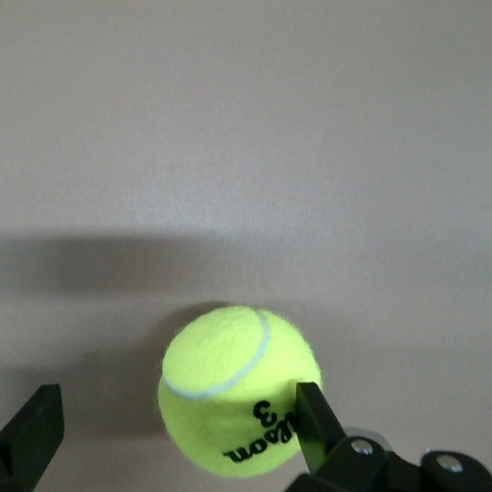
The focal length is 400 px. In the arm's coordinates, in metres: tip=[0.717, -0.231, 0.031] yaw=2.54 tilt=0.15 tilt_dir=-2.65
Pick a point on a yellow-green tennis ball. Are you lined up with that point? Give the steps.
Yellow-green tennis ball: at (234, 368)
Where the gripper would land: (179, 391)
Offset right in the image ≈ 0.021 m
Offset up in the image ≈ 0.014 m
Image right, in the arm's axes = (cos(yaw), sin(yaw)) = (cos(2.54), sin(2.54)) = (-0.824, 0.566)
Image up, in the arm's axes = (-sin(yaw), cos(yaw)) = (-0.566, -0.824)
Move = offset right * image right + offset up * image up = 0.021 * (-0.824, 0.566) + 0.014 * (-0.566, -0.824) = (-0.025, 0.000) m
New position = tip + move = (0.717, -0.231) + (-0.025, 0.000) = (0.692, -0.231) m
Length of the move = sqrt((-0.025)^2 + 0.000^2) = 0.025 m
Lined up (within 0.02 m)? 0.025 >= 0.02, so no
